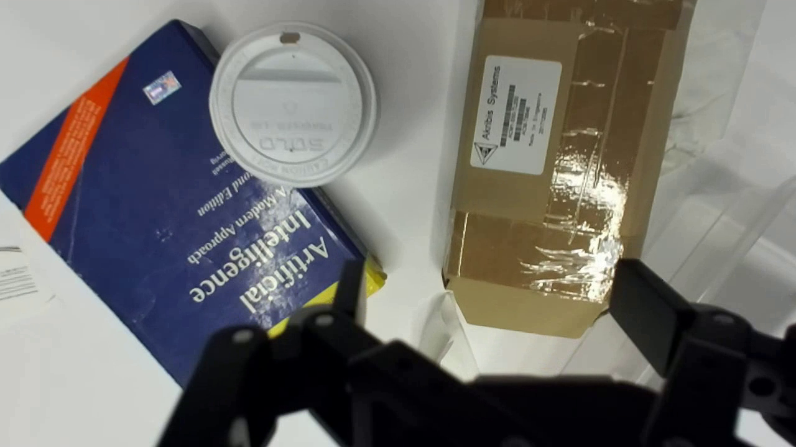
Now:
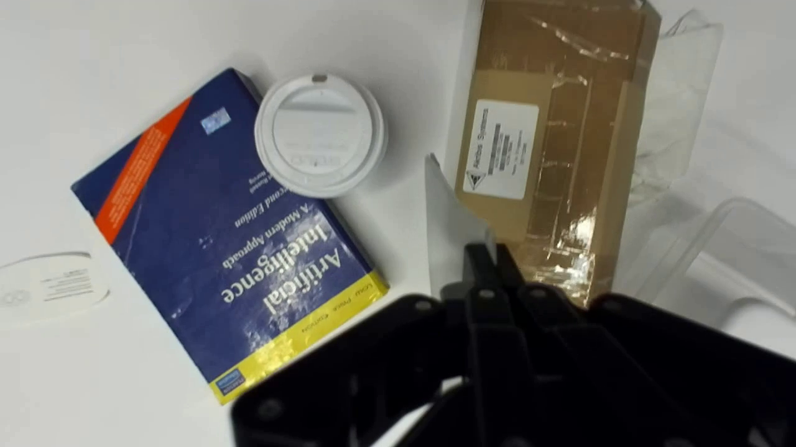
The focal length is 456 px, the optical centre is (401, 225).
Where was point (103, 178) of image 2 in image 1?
[28, 162]
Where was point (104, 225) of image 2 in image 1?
[37, 219]
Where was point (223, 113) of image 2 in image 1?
[171, 78]
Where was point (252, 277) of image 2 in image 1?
[224, 273]
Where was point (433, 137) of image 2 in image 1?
[431, 98]
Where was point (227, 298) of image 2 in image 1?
[197, 297]
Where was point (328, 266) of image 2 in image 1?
[314, 257]
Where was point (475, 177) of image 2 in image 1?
[485, 150]
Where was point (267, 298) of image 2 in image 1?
[244, 295]
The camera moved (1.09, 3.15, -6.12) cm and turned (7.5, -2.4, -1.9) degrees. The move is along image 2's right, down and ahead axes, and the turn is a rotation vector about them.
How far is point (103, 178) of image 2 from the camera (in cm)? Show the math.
Same point in image 1: (28, 162)
Lens distortion: small
Corrected for the turn = (28, 162) rotated by (-7.5, 2.4, 1.9) degrees = (64, 212)
Parallax in x = 64 - 103 = -39 px
Pixels from centre = 64 - 401 = -337 px
Depth = (focal length * move right - pixels from centre * move ahead) / parallax = (456 * 1.09 - (-337) * (-6.12)) / (-39) = (497.04 - 2062.44) / (-39) = -1565.4 / (-39) = 40.1 cm
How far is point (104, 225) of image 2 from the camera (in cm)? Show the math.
Same point in image 1: (37, 219)
Lens distortion: small
Corrected for the turn = (37, 219) rotated by (-7.5, 2.4, 1.9) degrees = (65, 267)
Parallax in y = 267 - 225 = 42 px
Pixels from centre = 267 - 225 = 42 px
Depth = (focal length * move down - pixels from centre * move ahead) / parallax = (456 * 3.15 - 42 * (-6.12)) / 42 = (1436.4 - (-257.04)) / 42 = 1693.44 / 42 = 40.3 cm
